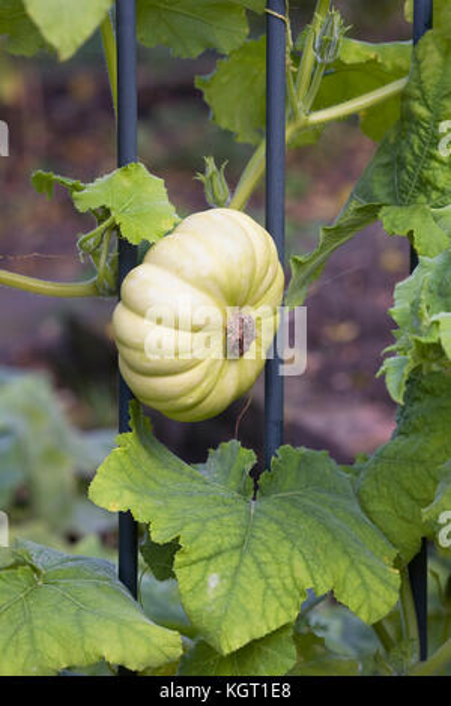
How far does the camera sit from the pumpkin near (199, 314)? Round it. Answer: 108 centimeters.
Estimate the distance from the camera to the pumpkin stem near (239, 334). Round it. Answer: 111 centimeters.
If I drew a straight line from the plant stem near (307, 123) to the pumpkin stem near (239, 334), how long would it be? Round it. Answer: 20 centimeters.
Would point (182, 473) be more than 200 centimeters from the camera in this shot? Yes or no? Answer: No.
